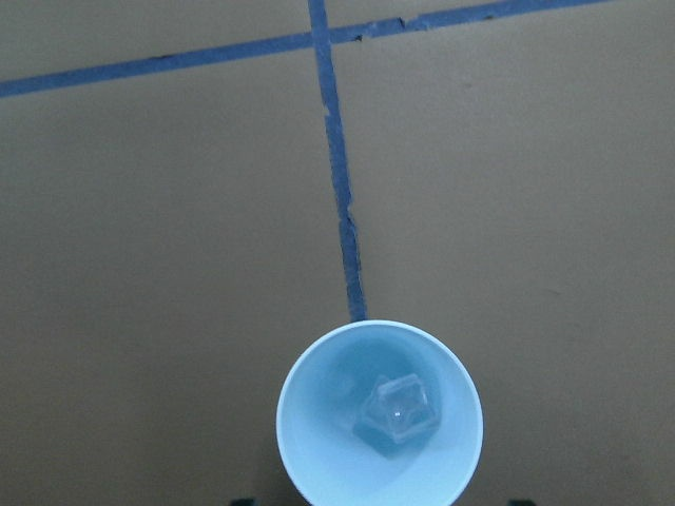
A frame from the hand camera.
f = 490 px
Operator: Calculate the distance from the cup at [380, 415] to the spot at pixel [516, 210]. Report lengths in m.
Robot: ~0.133m
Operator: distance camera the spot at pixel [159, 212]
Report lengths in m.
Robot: ~0.281m
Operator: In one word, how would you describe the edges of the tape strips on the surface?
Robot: Ragged
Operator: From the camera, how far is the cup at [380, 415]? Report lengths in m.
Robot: ~0.250m
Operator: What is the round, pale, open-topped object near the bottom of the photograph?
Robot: A light blue cup
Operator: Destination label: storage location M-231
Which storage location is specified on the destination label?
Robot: M-231
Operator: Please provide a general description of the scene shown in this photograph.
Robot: A round, light blue container stands on a plain brownish-grey surface, with translucent, angular material inside it. Strips of blue tape with ragged edges cross on the surface beyond the container. Small dark shapes are partly visible at the bottom edge of the view.
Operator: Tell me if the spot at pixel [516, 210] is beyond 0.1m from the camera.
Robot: Yes
